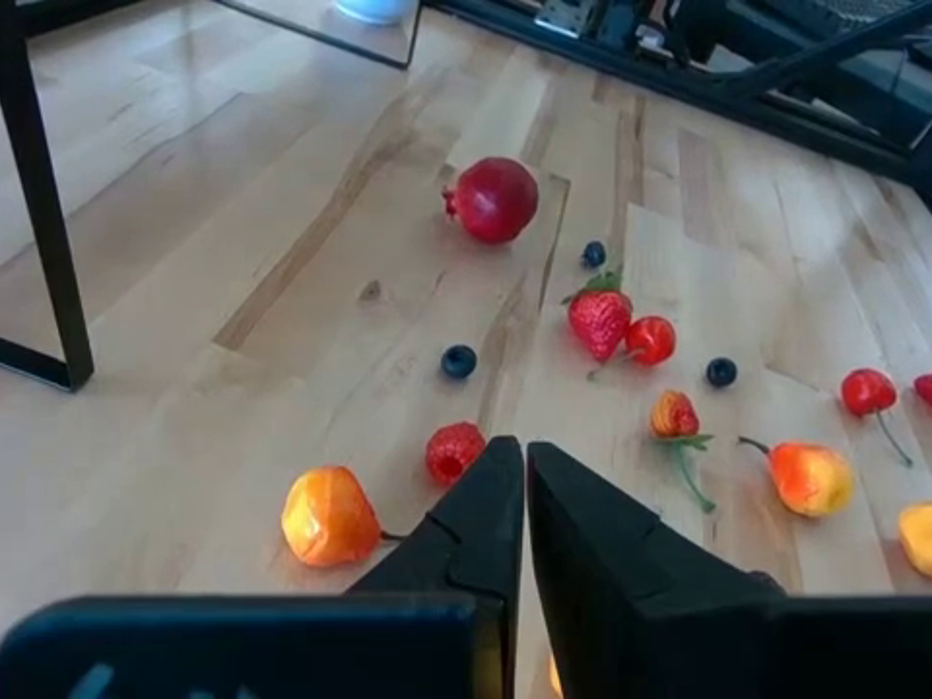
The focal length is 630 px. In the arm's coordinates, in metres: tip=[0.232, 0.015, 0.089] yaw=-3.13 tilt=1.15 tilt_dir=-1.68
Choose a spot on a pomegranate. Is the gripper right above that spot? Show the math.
Pomegranate: at (496, 200)
Where the gripper would land: (401, 691)
Offset right in the picture ≈ 0.030 m
Offset up in the picture ≈ 0.248 m
Picture right, in the arm's axes = (cos(yaw), sin(yaw)) = (cos(-3.13), sin(-3.13)) = (-1.000, -0.012)
Picture up, in the arm's axes = (-sin(yaw), cos(yaw)) = (0.012, -1.000)
Move = offset right · picture right + offset up · picture up = 0.030 · (-1.000, -0.012) + 0.248 · (0.012, -1.000) = (-0.027, -0.248) m
Goal = tip + move = (0.232, 0.015) + (-0.027, -0.248) = (0.205, -0.233) m
Length of the move = √((-0.027)² + (-0.248)²) = 0.249 m
Lined up (within 0.02 m)? 0.249 ≥ 0.02, so no
